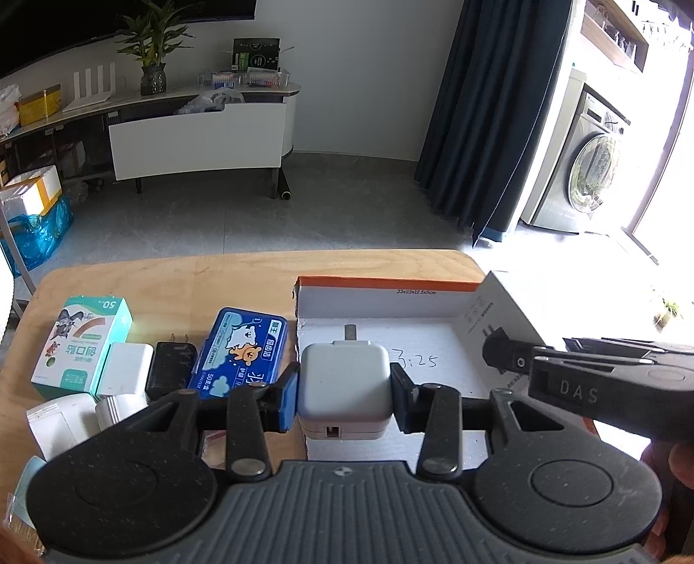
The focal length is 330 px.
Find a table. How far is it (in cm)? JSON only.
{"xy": [174, 282], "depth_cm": 30.3}
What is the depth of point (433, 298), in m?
0.305
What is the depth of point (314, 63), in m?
1.118
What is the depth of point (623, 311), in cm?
115.1
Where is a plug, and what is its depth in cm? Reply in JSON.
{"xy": [171, 367], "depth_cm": 21.3}
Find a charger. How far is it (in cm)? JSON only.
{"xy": [345, 384], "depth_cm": 12.5}
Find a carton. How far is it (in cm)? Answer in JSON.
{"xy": [80, 343], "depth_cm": 19.4}
